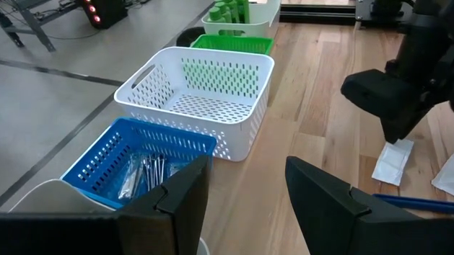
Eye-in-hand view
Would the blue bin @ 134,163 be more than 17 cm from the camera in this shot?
Yes.

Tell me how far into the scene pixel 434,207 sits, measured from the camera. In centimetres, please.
24.0 cm.

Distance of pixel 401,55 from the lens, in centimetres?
24.5 cm.

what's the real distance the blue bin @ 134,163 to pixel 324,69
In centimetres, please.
37.4 cm.

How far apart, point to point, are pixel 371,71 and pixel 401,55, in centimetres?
3.5 cm.

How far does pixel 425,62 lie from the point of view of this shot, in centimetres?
22.7 cm.

